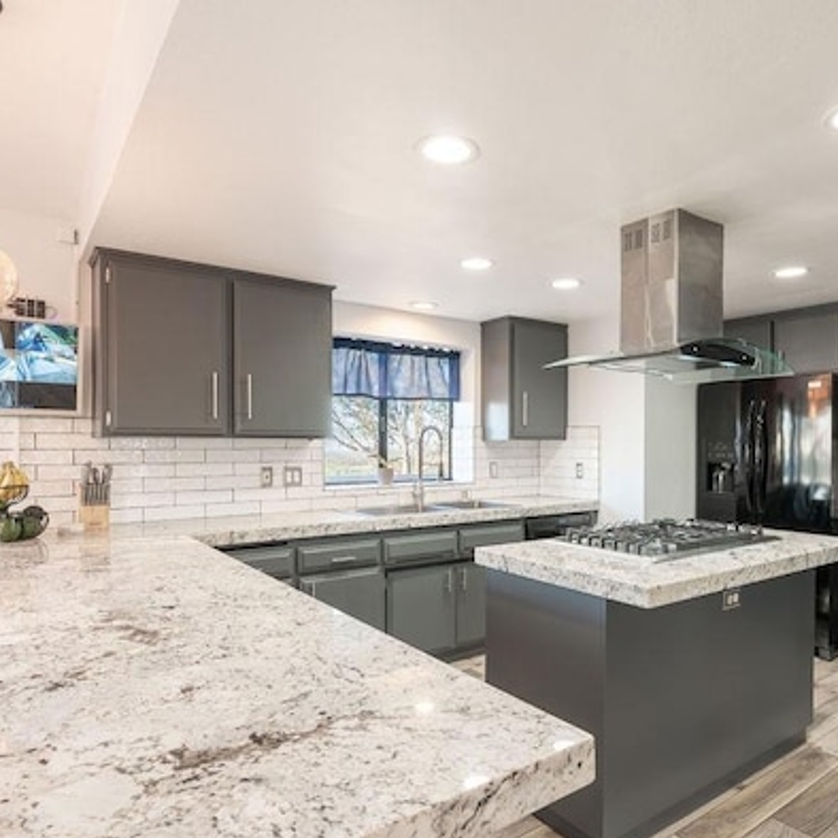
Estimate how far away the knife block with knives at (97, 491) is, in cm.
292.2
